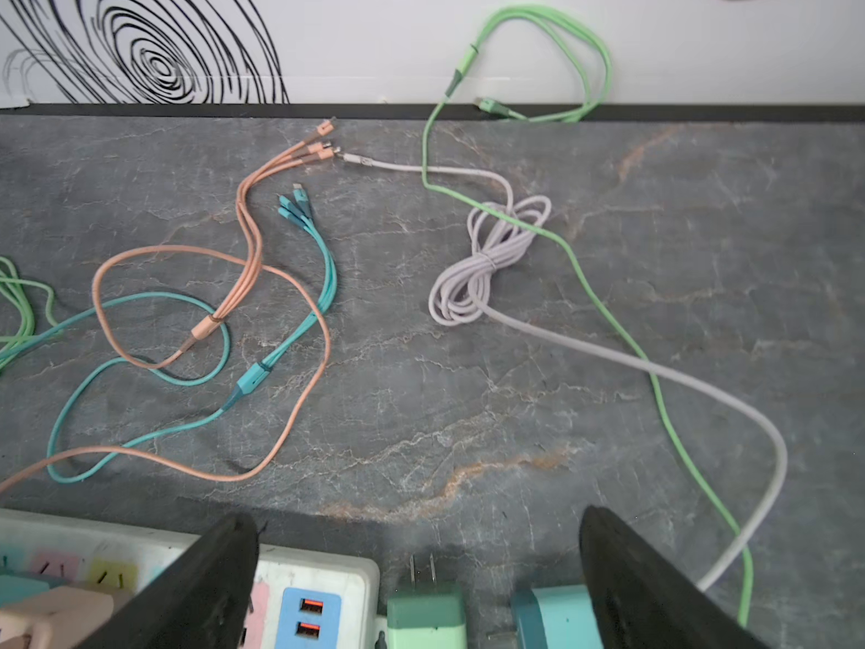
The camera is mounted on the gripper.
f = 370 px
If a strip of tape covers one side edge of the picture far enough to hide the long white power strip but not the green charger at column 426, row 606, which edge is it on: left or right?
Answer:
Left
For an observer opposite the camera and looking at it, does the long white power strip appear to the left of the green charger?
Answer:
No
